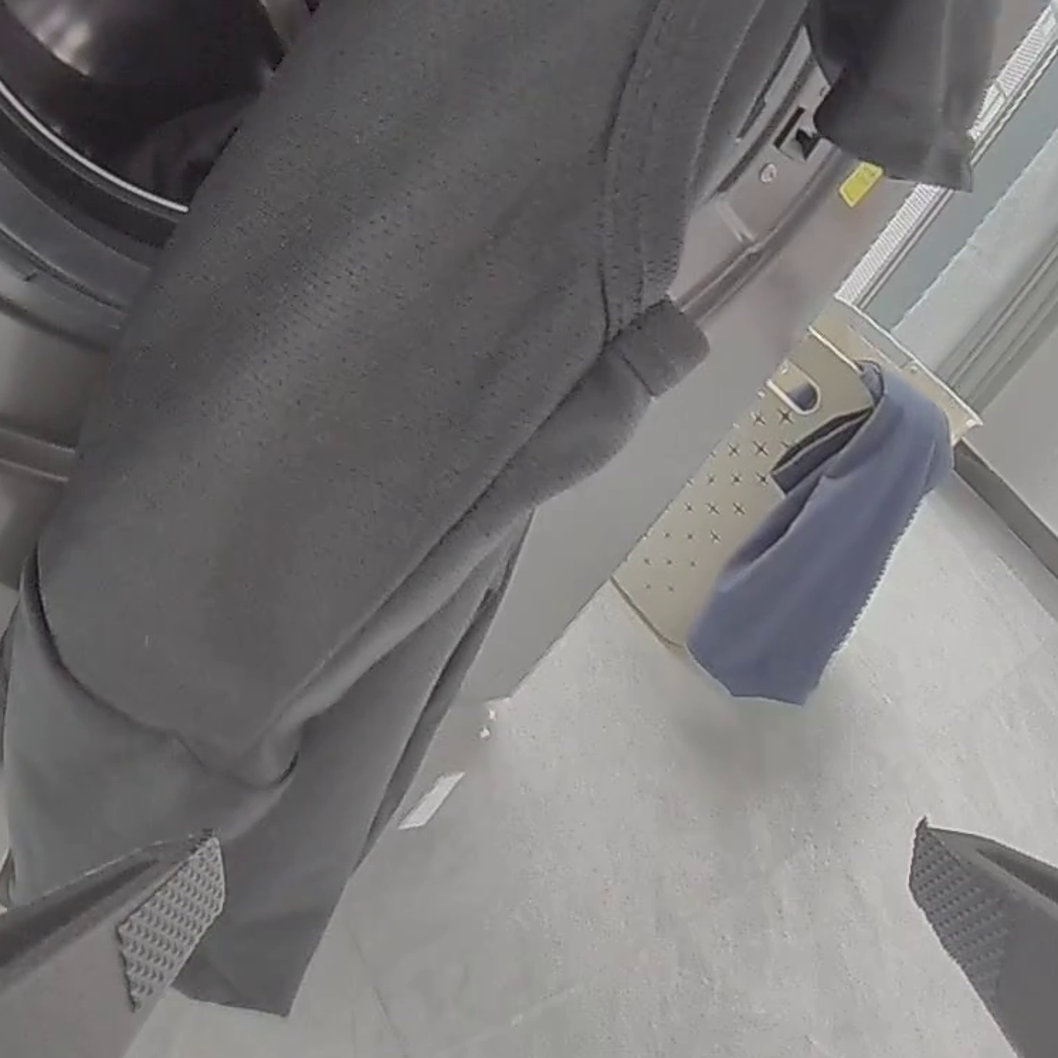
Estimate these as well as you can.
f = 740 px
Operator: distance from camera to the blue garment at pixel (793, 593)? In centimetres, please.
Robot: Approx. 60.6cm
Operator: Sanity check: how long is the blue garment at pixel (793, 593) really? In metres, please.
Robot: Approx. 0.307m
